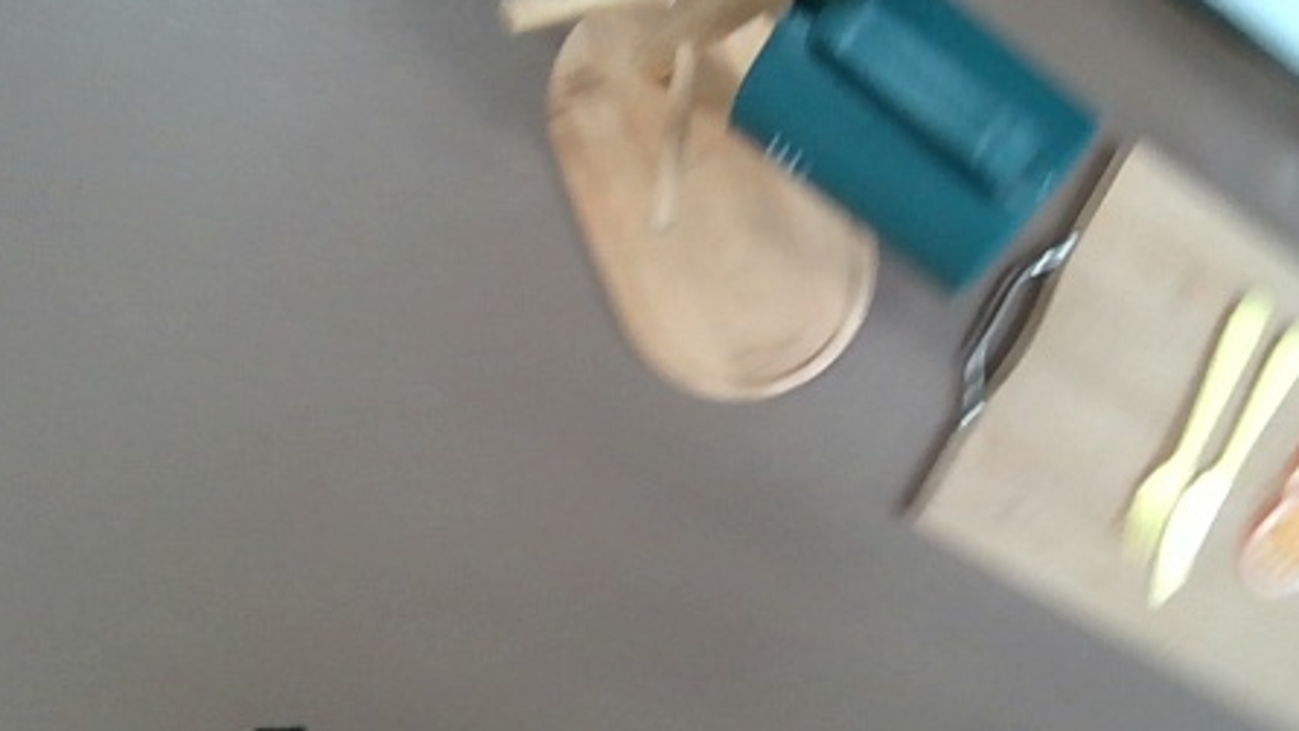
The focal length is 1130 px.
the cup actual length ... 9.4 cm
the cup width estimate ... 6.6 cm
